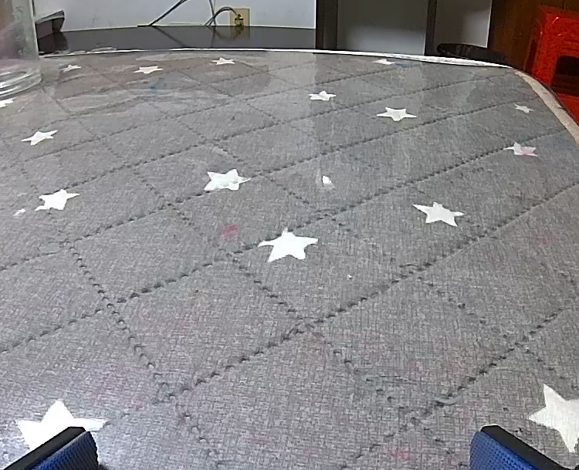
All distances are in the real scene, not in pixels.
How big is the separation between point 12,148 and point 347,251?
227 mm

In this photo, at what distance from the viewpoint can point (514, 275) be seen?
21.8 cm

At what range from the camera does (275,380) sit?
0.560 ft

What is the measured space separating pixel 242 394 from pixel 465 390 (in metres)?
0.07

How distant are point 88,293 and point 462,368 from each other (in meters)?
0.14

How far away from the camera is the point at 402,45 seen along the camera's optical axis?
2.04 metres

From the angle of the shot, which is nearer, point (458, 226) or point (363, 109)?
point (458, 226)

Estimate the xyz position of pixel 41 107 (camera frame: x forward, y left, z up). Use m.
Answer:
(0.396, 0.183, 0.098)

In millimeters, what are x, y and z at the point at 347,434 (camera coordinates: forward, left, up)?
(153, -16, -55)

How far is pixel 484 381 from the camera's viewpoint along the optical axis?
170 millimetres

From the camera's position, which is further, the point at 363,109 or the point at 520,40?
the point at 520,40

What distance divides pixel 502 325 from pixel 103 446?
0.453 ft

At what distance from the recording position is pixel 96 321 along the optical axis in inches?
7.60

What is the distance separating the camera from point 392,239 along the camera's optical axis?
239mm

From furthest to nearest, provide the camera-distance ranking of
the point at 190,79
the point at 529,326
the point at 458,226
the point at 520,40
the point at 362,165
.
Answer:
1. the point at 520,40
2. the point at 190,79
3. the point at 362,165
4. the point at 458,226
5. the point at 529,326

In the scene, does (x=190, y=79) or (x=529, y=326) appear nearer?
(x=529, y=326)

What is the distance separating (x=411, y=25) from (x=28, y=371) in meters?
2.04

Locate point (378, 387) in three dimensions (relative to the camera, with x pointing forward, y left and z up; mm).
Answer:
(168, -27, -45)

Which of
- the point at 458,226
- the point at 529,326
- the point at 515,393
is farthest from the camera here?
the point at 458,226

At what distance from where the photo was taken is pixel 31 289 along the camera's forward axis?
20.8 cm

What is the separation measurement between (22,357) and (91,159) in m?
0.16

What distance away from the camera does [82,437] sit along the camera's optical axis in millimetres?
126

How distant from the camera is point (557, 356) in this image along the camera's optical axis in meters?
0.18
